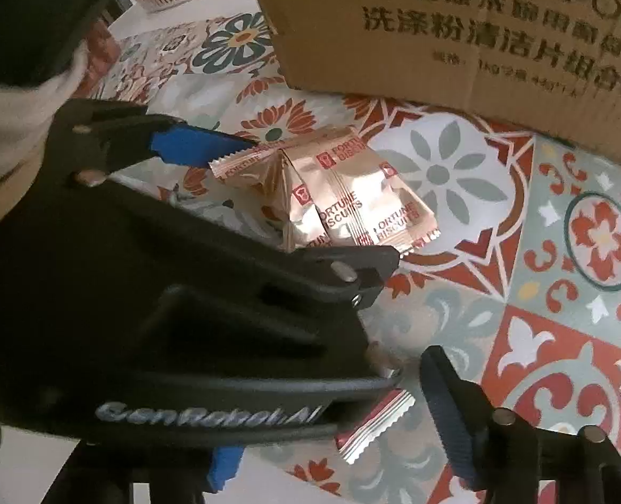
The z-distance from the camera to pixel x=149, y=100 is 235 millimetres.
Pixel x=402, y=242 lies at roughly 127 millimetres from the camera.
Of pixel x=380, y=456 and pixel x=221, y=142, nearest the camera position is pixel x=380, y=456.
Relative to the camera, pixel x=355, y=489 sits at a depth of 106 millimetres.
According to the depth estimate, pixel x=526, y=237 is 124 millimetres from the camera.
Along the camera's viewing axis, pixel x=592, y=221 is 117 millimetres out.
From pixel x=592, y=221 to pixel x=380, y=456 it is 149 millimetres.
